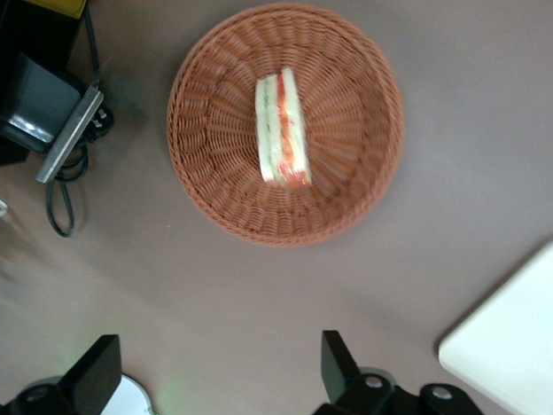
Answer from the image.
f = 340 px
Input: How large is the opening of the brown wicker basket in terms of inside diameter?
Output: Approx. 0.280 m.
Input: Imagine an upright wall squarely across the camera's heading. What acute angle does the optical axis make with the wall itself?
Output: Approx. 17 deg.
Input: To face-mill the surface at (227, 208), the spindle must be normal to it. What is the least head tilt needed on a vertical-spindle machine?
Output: Approx. 40 deg.
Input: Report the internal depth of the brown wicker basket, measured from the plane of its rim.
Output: Approx. 0.043 m.
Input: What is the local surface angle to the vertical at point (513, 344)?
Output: Approx. 89 deg.
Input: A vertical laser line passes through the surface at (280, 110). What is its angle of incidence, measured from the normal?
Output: Approx. 43 deg.
